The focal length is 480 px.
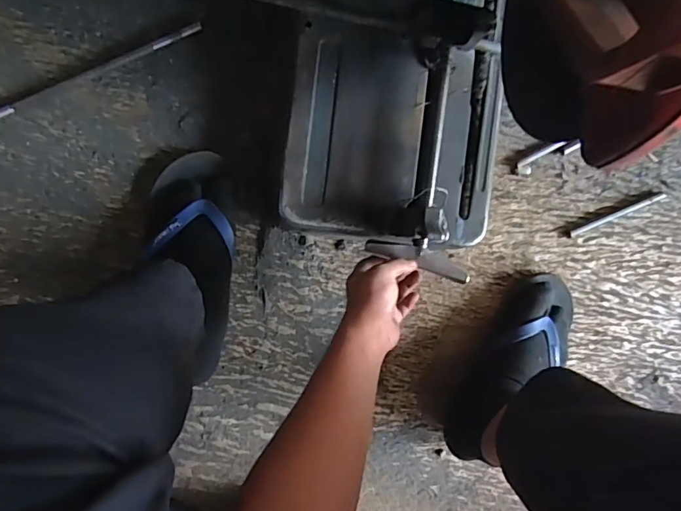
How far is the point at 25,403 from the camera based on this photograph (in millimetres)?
192

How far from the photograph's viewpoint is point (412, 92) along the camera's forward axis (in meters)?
0.564

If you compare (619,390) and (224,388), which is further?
(619,390)

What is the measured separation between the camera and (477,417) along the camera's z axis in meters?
0.658

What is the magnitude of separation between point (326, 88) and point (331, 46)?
0.047m

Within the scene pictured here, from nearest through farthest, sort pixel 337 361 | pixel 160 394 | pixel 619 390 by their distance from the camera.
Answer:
pixel 160 394
pixel 337 361
pixel 619 390

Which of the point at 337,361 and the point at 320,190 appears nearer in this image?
the point at 337,361

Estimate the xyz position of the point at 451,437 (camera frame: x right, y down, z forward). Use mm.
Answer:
(148, 243, 649)

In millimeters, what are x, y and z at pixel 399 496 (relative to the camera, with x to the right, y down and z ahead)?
(81, 330, 661)

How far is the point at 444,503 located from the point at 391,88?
556 mm

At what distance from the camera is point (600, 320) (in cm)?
70.0

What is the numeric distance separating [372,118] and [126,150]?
29.6cm

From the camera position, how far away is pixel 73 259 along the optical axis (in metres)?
0.577

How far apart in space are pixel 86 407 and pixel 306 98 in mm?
420

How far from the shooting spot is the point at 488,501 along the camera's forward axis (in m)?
0.683

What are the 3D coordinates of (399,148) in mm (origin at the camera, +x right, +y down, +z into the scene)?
(69, -125, 570)

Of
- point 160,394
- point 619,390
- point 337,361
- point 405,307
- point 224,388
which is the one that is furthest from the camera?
point 619,390

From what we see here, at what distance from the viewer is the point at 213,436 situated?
614mm

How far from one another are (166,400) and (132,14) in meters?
0.489

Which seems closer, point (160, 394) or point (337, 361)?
point (160, 394)

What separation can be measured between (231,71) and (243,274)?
0.249m

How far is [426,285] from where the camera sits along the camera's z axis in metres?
0.657

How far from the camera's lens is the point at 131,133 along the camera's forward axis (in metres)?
0.578
